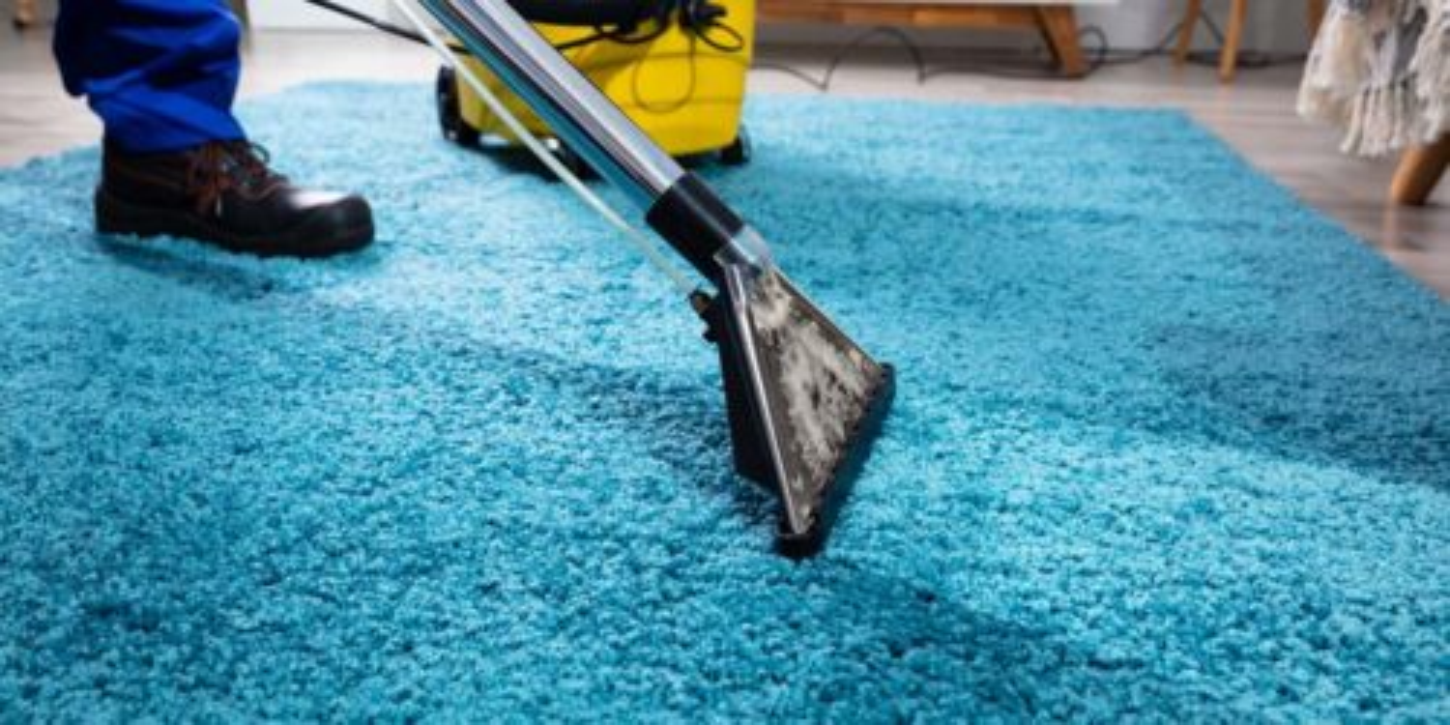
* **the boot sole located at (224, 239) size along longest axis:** 0.28 m
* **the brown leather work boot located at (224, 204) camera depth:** 1.86 m
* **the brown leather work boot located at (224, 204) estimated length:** 0.28 m
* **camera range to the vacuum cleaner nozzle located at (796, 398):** 1.33 m
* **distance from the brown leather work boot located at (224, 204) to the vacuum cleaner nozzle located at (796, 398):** 0.80 m
